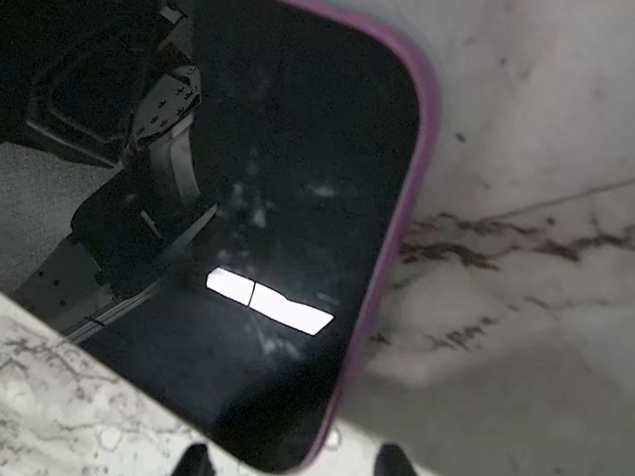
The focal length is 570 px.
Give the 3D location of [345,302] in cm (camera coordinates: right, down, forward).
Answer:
(0.4, 0.9, 8.9)

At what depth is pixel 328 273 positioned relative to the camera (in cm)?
8.8

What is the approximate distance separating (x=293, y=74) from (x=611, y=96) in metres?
0.046

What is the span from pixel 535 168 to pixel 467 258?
1.7 centimetres

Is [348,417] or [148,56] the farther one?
[348,417]

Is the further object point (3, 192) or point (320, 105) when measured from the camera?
point (3, 192)

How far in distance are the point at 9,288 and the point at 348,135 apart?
3.22 inches

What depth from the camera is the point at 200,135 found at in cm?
8.9

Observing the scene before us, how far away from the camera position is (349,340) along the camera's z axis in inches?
3.61

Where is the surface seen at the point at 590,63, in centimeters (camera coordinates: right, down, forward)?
(3.9, -2.4, 8.0)

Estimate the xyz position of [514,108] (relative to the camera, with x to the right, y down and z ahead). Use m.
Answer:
(0.030, -0.019, 0.085)

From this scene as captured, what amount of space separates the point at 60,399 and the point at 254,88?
0.094m

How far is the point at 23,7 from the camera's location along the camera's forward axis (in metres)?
0.093

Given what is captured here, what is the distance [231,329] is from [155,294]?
0.016m

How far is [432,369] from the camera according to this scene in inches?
4.02

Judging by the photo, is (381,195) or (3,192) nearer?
(381,195)

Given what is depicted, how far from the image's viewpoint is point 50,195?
10.5 cm

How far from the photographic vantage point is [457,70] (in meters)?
0.086

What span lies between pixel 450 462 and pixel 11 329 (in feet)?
0.337

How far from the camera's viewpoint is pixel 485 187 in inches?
3.54

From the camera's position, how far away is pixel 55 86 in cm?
9.6
